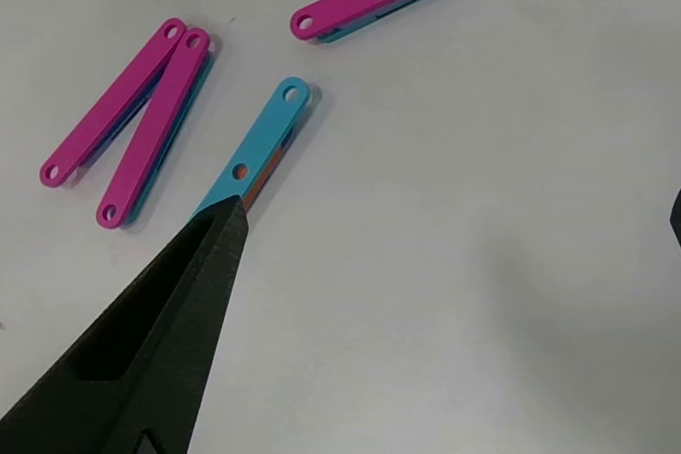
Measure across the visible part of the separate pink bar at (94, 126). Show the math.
Physical size: about 13.0 cm
Opposite edges: (45, 184), (183, 22)
Size in the image = sqrt((183 - 45)^2 + (184 - 22)^2) = 213 px
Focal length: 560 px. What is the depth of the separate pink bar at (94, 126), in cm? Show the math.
Distance = focal length * physical size / size in the image = 560 * 13.0 / 213 = 34.2 cm
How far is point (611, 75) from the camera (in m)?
0.268
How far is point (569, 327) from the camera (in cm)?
24.1
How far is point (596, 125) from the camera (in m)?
0.263
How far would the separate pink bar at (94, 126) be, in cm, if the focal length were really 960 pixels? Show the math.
Distance = focal length * physical size / size in the image = 960 * 13.0 / 213 = 58.6 cm
